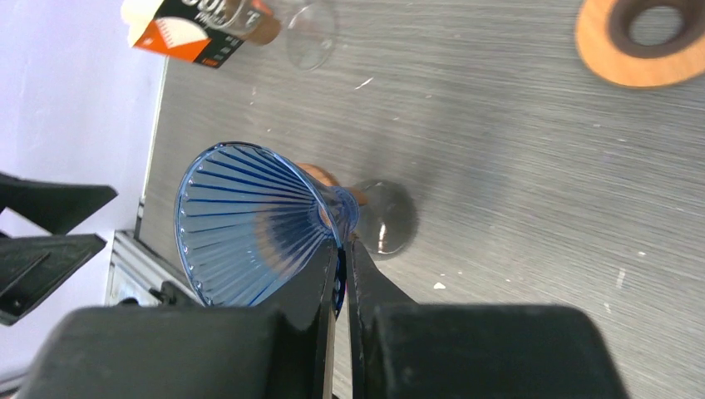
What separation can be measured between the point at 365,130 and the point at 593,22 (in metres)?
0.228

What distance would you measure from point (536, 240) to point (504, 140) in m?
0.096

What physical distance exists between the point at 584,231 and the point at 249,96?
44.8cm

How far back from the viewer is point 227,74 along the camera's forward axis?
21.78 inches

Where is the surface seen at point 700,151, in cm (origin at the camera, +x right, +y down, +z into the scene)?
(25.7, -3.8, 26.0)

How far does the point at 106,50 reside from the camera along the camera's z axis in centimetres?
64.1

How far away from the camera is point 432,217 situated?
37.5 centimetres

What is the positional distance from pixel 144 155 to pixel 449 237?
62.3 cm

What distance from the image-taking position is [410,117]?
1.267ft

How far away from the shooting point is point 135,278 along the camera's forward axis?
719 millimetres

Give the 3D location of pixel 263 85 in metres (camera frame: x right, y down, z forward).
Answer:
(-0.119, -0.169, 0.509)

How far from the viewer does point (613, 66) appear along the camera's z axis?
0.880 feet

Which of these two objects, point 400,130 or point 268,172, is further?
point 400,130

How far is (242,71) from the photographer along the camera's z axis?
0.533 m

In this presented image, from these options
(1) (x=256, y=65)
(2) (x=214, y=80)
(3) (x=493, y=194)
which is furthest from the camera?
(2) (x=214, y=80)

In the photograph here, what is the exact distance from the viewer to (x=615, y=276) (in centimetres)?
28.9

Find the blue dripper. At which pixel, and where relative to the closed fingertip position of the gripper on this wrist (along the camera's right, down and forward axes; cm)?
(249, 220), offset (-4.8, -0.9, 3.6)

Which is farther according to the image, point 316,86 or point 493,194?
point 316,86
